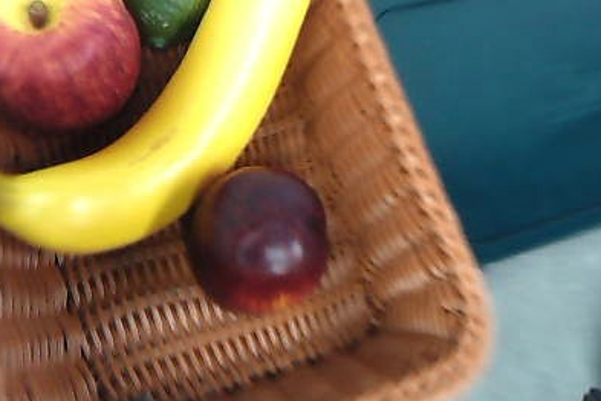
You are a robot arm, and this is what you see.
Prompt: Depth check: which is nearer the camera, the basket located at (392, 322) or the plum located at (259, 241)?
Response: the plum

